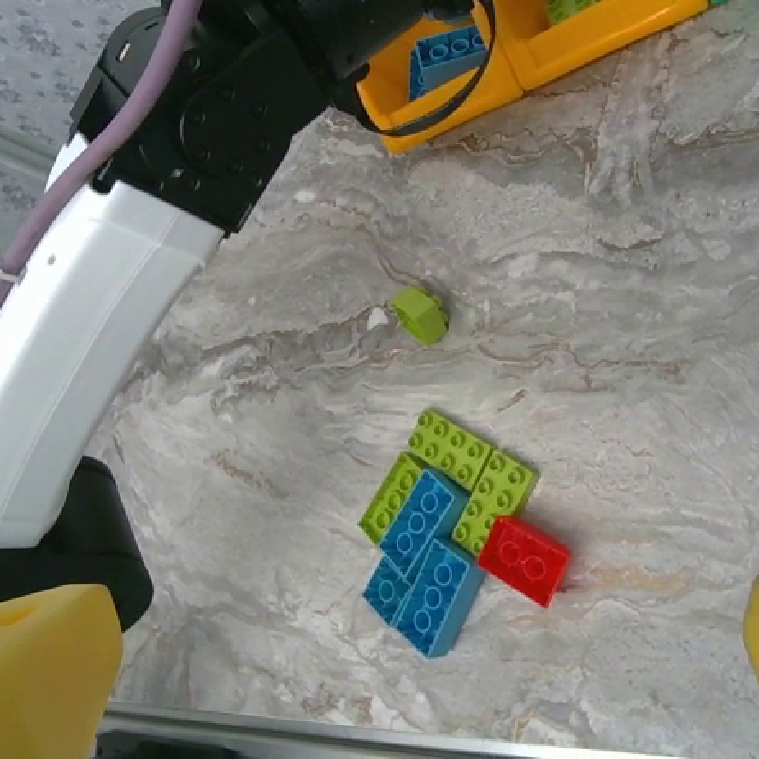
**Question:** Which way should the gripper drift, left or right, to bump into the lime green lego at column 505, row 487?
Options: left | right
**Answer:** right

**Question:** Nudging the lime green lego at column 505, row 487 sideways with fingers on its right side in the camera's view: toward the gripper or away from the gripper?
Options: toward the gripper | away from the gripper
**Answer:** toward the gripper

